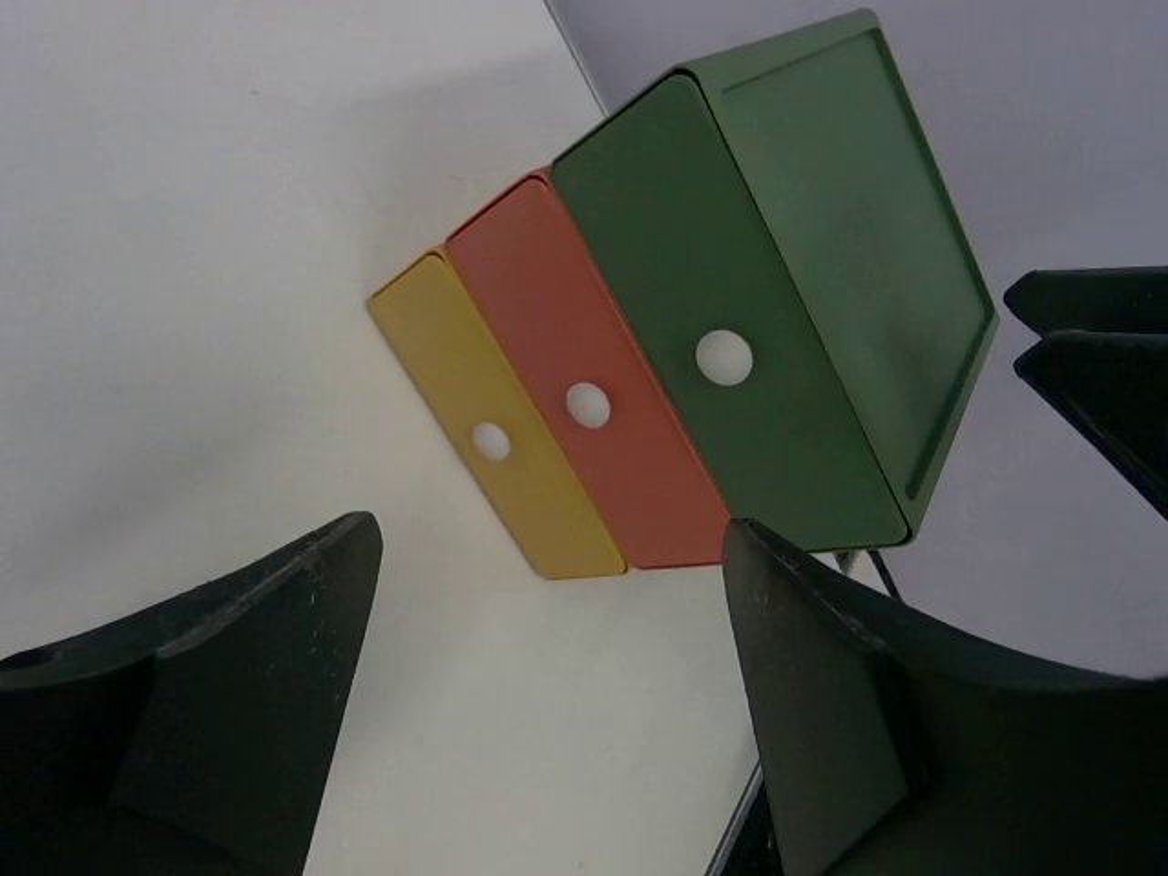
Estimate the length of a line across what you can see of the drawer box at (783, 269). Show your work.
Physical span: about 18.2 cm
Endpoints: (698, 61), (896, 543)
Span in the image = sqrt((896 - 698)^2 + (543 - 61)^2) = 521 px
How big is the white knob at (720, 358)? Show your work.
Physical span: about 2.1 cm
Endpoints: (696, 358), (752, 358)
Span in the image = 752 - 696 = 56 px
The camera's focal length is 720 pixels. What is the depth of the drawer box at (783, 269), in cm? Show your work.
Distance from the camera = focal length * physical span / span in the image = 720 * 18.2 / 521 = 25.2 cm
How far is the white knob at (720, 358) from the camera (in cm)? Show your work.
Distance from the camera = focal length * physical span / span in the image = 720 * 2.1 / 56 = 27.0 cm
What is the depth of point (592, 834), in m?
0.403
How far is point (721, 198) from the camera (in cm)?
24.2
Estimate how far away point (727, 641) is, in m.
0.525
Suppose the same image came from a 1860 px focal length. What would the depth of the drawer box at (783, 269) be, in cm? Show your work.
Distance from the camera = focal length * physical span / span in the image = 1860 * 18.2 / 521 = 65.0 cm
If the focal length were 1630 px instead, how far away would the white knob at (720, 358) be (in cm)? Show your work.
Distance from the camera = focal length * physical span / span in the image = 1630 * 2.1 / 56 = 61.1 cm
